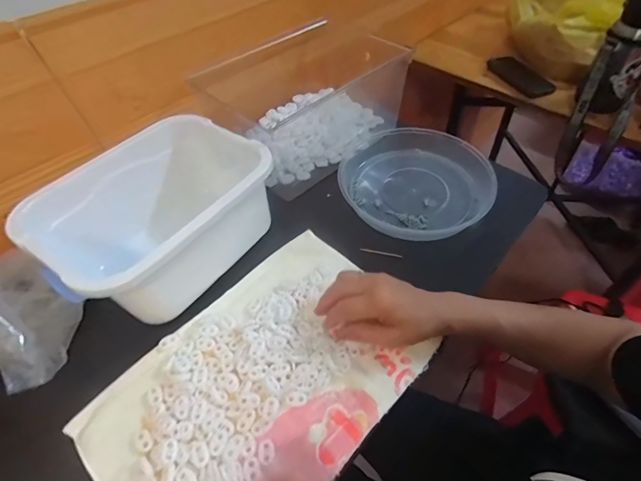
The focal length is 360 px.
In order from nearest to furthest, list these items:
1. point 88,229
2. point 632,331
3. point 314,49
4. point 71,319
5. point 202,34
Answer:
point 632,331
point 71,319
point 88,229
point 202,34
point 314,49

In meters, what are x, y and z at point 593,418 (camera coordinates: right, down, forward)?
(0.422, 0.275, 0.506)

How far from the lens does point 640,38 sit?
56.6cm

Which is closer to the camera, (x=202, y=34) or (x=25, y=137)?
(x=25, y=137)

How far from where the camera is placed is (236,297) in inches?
18.31

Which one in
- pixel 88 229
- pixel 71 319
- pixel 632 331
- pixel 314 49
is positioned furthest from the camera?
pixel 314 49

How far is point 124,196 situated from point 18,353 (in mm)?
220

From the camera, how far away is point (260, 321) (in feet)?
1.41

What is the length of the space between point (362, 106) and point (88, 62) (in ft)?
1.41

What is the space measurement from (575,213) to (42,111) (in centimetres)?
173.2

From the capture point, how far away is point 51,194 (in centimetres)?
44.9

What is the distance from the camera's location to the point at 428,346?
40.0 centimetres

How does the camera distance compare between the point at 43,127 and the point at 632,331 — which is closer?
the point at 632,331

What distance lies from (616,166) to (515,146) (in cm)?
45.3

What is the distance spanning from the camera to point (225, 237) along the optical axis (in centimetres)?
49.9

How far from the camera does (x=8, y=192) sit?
511 millimetres

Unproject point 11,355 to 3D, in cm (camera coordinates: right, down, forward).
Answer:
(-27.6, 10.4, 36.1)

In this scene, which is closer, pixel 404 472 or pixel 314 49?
pixel 404 472

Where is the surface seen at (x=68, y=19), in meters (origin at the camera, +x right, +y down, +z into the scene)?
(-0.283, -0.251, 0.448)

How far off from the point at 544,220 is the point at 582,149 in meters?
0.46

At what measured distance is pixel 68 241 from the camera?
47.5 cm

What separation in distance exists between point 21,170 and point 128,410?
1.117 ft

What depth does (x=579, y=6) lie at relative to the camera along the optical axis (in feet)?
2.61
